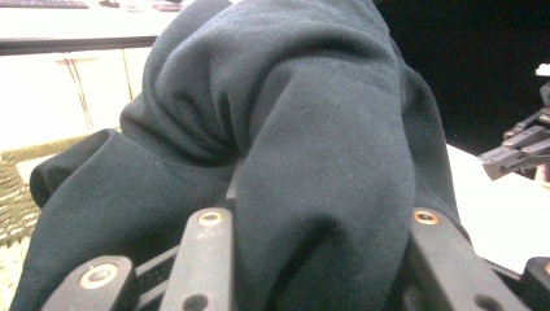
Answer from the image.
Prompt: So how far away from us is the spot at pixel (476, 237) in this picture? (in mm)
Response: 390 millimeters

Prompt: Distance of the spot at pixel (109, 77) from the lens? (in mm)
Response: 1224 millimeters

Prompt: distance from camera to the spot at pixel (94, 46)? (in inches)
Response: 36.5 inches

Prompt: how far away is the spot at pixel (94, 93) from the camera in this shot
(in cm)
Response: 115.9 centimeters

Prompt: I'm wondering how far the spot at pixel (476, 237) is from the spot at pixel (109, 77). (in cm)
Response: 138.3 centimeters

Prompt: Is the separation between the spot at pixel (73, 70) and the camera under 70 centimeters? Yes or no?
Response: no

